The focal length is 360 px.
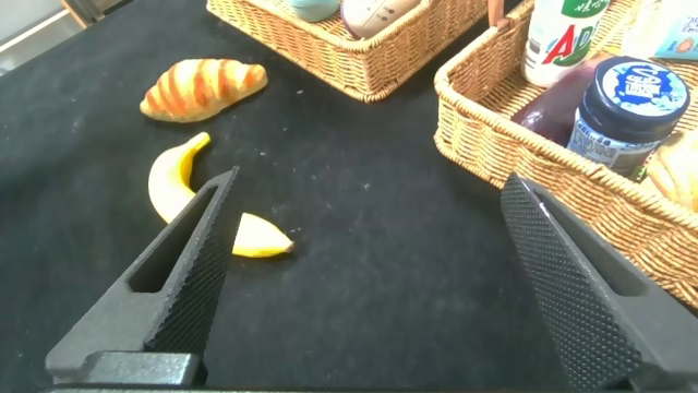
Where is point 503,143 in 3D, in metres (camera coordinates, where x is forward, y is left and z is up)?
(0.250, -0.111, 0.040)

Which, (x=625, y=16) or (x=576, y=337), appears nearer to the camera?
(x=576, y=337)

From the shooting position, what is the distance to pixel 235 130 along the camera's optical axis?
0.391 metres

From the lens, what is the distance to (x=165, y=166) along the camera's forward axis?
0.340 metres

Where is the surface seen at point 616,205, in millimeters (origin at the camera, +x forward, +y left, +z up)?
(209, -160, -3)

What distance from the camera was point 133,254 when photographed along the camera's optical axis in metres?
0.328

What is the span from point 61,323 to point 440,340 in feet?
1.026

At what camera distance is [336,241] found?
29.5 centimetres

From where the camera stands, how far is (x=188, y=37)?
0.528 meters

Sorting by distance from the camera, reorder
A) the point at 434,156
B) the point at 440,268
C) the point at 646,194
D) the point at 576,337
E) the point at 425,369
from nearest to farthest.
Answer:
1. the point at 576,337
2. the point at 646,194
3. the point at 425,369
4. the point at 440,268
5. the point at 434,156

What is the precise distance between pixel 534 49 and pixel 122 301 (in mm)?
344

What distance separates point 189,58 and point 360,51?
29.5 centimetres

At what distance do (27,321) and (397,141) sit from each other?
36.6 centimetres

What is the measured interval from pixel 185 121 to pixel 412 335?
13.43 inches

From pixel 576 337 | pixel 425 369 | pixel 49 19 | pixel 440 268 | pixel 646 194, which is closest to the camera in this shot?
pixel 576 337

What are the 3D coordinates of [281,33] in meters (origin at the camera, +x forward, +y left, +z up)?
(0.413, 0.076, 0.195)

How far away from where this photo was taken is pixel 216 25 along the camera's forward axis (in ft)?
1.738

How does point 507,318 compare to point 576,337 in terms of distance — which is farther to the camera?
point 507,318

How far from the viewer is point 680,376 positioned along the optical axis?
0.062m

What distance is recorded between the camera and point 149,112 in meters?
0.416

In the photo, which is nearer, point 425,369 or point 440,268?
point 425,369

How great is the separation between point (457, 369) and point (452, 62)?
22.3cm

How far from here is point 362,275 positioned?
0.274 metres
